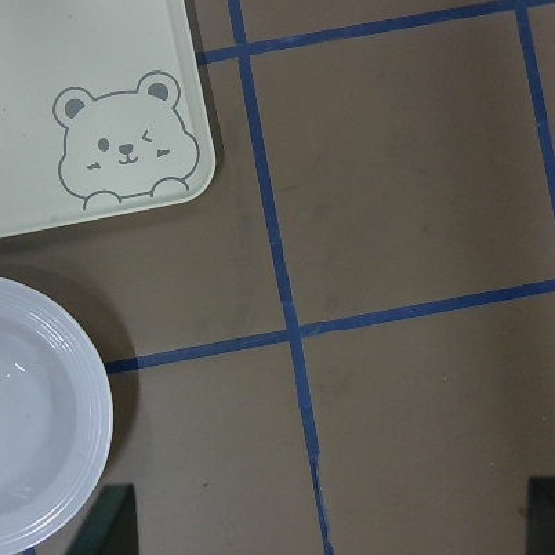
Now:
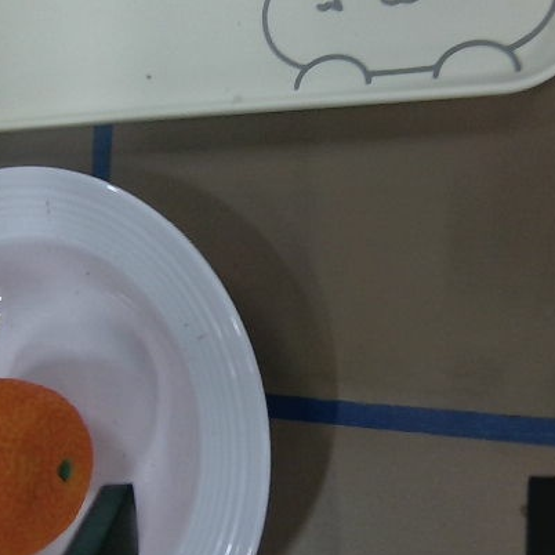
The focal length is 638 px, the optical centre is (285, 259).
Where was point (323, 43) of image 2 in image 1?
[94, 185]
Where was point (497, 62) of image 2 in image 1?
[178, 187]
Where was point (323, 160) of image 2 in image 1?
[105, 243]
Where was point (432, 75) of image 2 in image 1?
[150, 195]
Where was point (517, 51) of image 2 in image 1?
[185, 181]
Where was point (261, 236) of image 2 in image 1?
[81, 286]
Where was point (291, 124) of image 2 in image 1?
[85, 227]
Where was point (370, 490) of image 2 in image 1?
[160, 394]
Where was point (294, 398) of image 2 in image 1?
[115, 361]
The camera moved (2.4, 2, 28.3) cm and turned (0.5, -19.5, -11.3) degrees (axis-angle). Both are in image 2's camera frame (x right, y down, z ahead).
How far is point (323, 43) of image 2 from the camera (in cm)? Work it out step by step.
Match in image 1: (94, 185)
Lens distortion: small
With the camera's turn undone = (94, 185) rotated by (-0.5, 19.5, 11.3) degrees = (332, 180)
Shift in y = 180 - 43 = 137 px
Pixels from centre = 180 - 259 = -79 px
Depth = (focal length · move down - pixels from centre · move ahead) / shift = (638 · 2 - (-79) · 28.3) / 137 = (1276 - (-2235.7)) / 137 = 3511.7 / 137 = 25.6 cm
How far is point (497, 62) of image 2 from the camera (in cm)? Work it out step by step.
Match in image 1: (178, 187)
Lens distortion: small
With the camera's turn undone = (178, 187) rotated by (-0.5, 19.5, 11.3) degrees = (412, 194)
Shift in y = 194 - 62 = 132 px
Pixels from centre = 194 - 259 = -65 px
Depth = (focal length · move down - pixels from centre · move ahead) / shift = (638 · 2 - (-65) · 28.3) / 132 = (1276 - (-1839.5)) / 132 = 3115.5 / 132 = 23.6 cm
